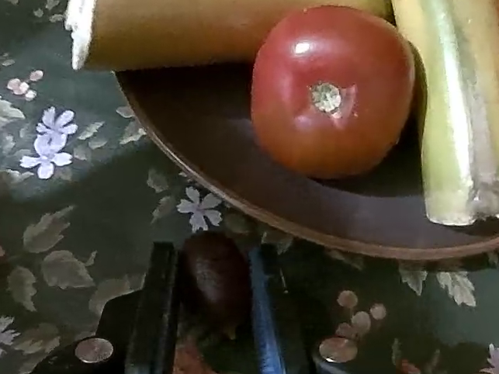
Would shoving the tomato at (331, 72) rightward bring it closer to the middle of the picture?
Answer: no
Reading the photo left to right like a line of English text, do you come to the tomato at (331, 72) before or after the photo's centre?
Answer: after
